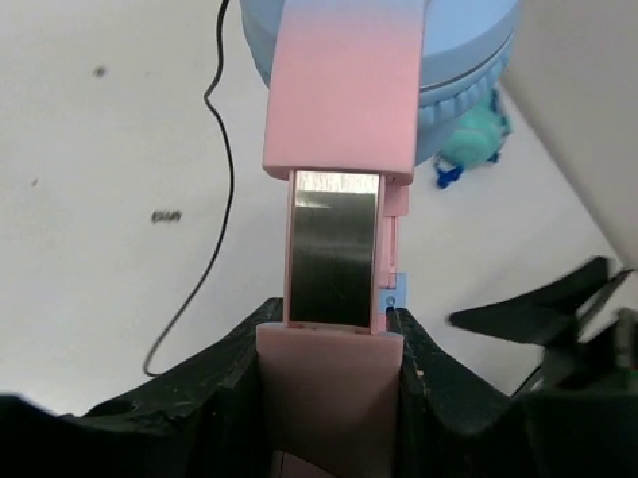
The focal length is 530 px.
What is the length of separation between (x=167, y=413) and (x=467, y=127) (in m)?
0.636

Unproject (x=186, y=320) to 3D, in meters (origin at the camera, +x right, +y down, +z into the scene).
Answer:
(-0.125, 0.078, 0.511)

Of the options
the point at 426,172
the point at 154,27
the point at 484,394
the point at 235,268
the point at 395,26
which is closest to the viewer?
the point at 484,394

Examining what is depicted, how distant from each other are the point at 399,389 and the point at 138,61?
0.573 meters

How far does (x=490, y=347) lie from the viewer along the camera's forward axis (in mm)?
635

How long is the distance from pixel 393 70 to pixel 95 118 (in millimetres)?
513

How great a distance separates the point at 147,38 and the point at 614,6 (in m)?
0.570

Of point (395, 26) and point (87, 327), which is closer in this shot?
point (395, 26)

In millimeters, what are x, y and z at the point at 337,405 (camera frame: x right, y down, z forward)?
(4, 32, 101)

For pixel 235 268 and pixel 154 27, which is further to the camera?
pixel 154 27

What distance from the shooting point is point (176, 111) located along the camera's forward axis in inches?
22.90

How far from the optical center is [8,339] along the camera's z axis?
45.1 cm

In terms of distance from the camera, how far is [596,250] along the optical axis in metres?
0.772

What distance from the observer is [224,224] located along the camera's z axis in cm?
55.9

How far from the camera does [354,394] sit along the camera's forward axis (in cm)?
10.0

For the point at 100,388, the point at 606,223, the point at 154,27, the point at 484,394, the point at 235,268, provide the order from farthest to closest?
the point at 606,223 > the point at 154,27 > the point at 235,268 > the point at 100,388 > the point at 484,394

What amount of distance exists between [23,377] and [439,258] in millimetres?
450

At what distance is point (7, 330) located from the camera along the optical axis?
0.453 meters

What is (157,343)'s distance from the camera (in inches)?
19.42

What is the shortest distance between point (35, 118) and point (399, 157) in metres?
0.522

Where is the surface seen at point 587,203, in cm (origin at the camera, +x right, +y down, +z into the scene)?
(41.9, -5.6, 79.7)

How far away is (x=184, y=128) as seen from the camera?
0.578 m

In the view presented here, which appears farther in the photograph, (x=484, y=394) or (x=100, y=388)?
(x=100, y=388)
